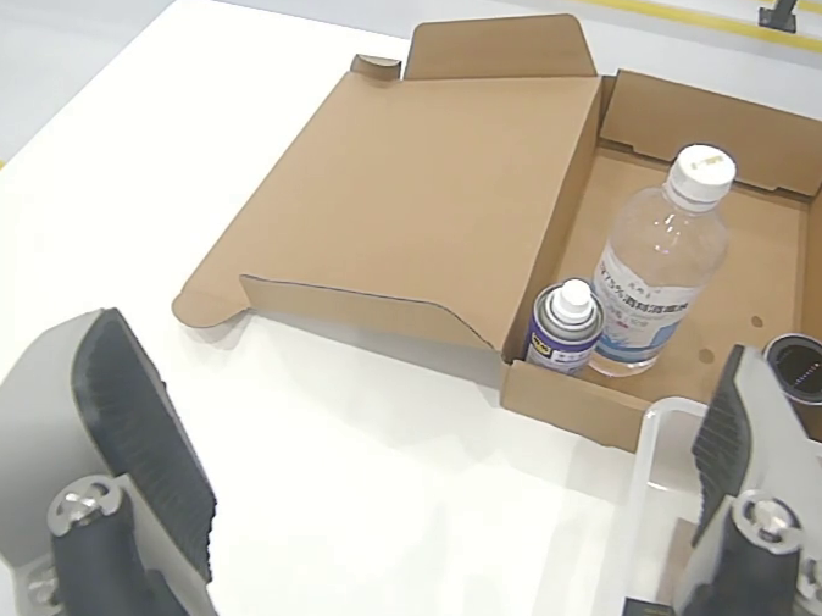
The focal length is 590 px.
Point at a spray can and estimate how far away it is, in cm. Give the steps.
Pixel: (565, 333)
Endpoints: (532, 313), (598, 335)
Apparent size = √((598 − 532)² + (335 − 313)²) = 70 px
Real size ≈ 4.1 cm
Depth = focal length × real size / apparent size = 590 × 4.1 / 70 = 34.6 cm
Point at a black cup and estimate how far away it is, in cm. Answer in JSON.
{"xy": [806, 367], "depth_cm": 36.5}
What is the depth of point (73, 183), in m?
0.542
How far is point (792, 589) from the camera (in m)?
0.076
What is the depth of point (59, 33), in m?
2.050
